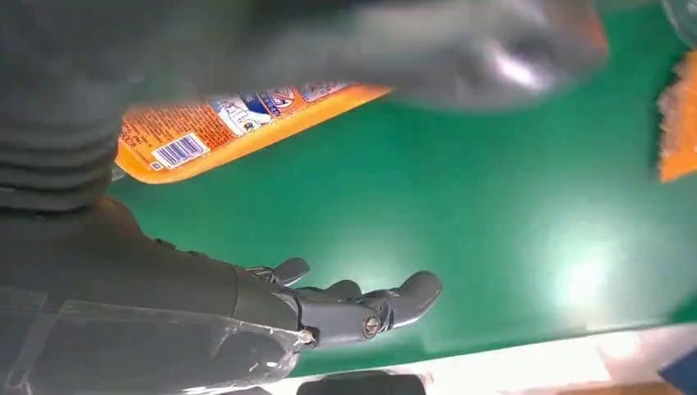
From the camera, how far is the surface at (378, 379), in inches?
Around 27.0 inches.
